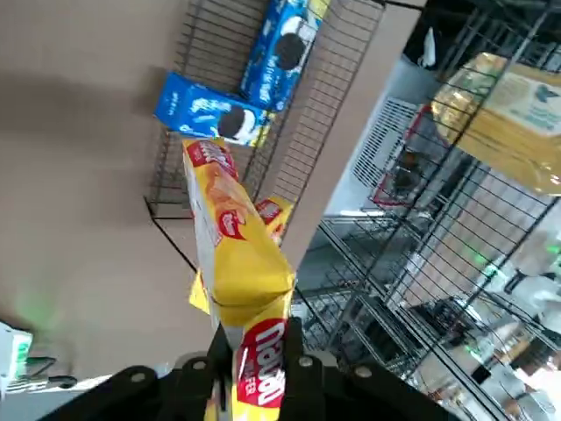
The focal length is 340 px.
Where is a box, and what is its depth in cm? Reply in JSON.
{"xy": [191, 109], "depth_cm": 41.4}
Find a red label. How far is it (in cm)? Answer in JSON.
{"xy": [203, 153], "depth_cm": 20.8}
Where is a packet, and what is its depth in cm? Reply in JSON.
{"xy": [248, 281], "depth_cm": 11.6}
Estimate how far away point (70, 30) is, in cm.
40.7
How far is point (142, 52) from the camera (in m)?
0.456
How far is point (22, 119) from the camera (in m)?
0.435
